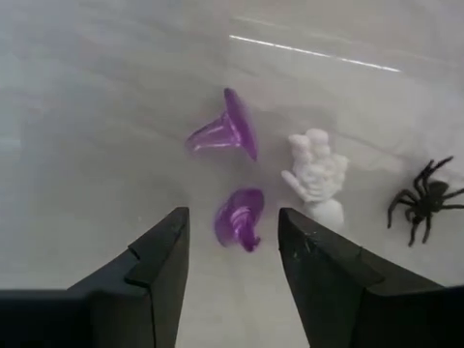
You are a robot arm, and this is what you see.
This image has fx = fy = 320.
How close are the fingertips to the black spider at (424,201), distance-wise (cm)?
7 cm
